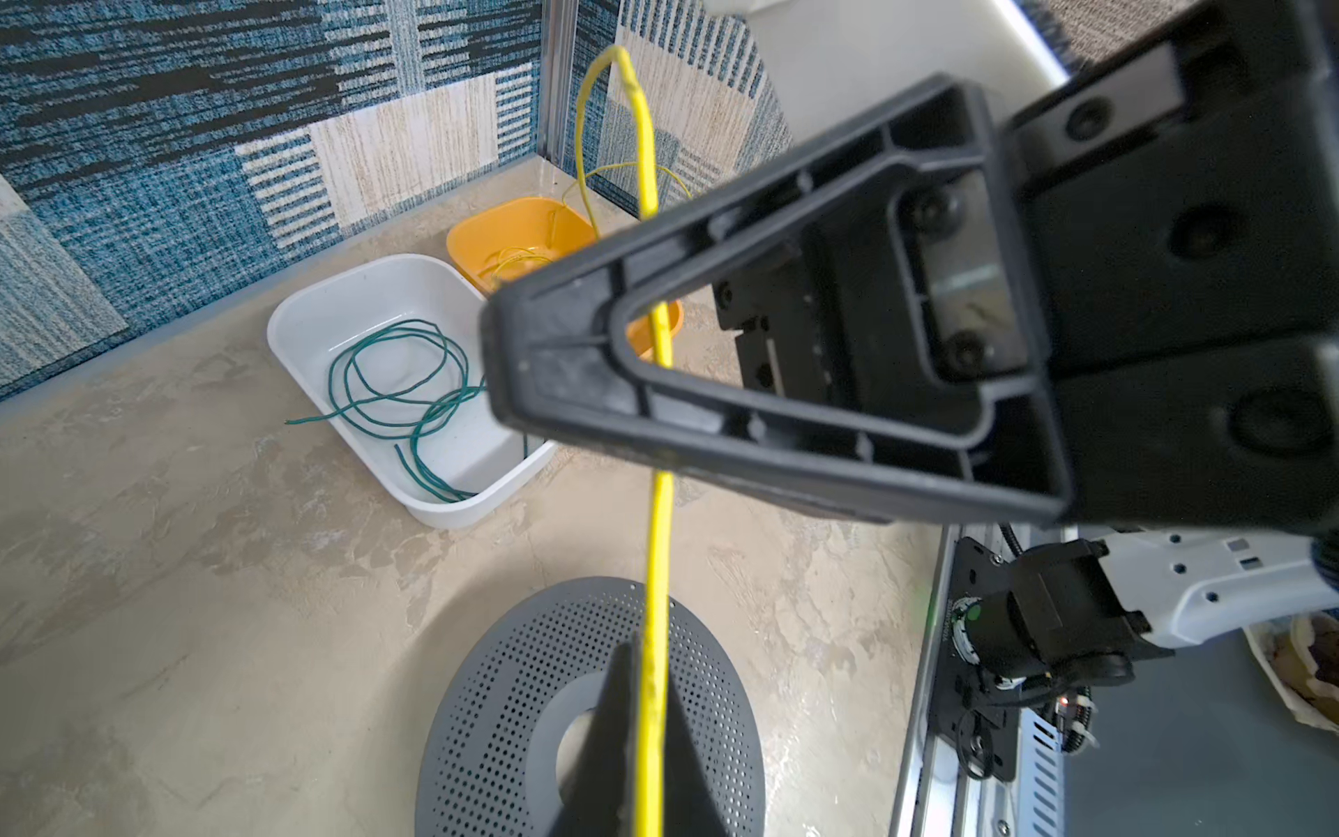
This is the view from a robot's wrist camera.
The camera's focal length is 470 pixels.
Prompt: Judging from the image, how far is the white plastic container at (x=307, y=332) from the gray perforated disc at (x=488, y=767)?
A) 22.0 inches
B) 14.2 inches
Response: B

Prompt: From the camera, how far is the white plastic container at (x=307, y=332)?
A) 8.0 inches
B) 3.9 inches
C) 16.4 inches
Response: C

